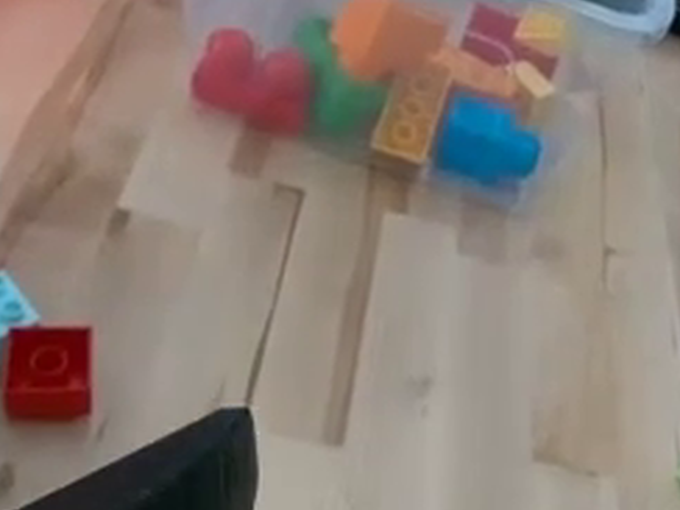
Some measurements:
how far point 408,335 from point 603,62
I need it in inches. Roughly is fine.
Answer: 6 in
how far point 408,76 from point 34,391
I need it in inches. Roughly is fine.
Answer: 10 in
how far point 425,20 from point 427,391
I need it in inches. Roughly is fine.
Answer: 7 in
Which has the lower depth value, point 430,32 or point 34,391?
Answer: point 34,391
